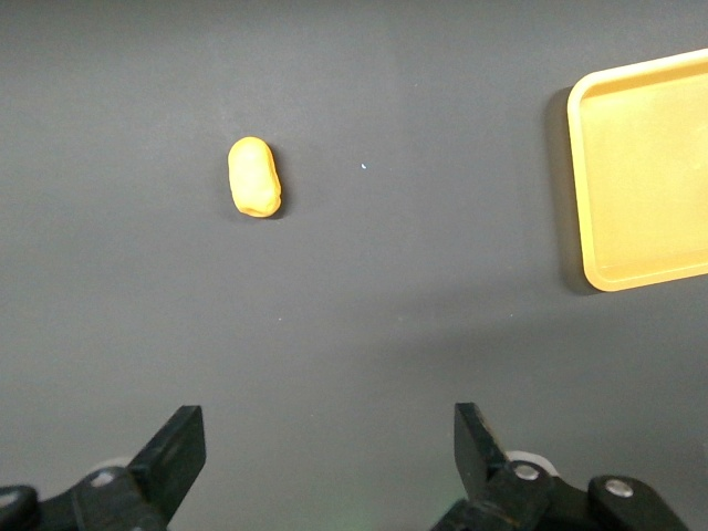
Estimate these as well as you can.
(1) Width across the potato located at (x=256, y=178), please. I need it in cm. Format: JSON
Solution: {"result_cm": 5.7}
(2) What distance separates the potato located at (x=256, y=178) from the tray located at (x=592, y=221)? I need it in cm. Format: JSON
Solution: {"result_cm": 41.9}
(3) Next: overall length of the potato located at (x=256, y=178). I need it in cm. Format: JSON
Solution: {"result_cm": 9.1}
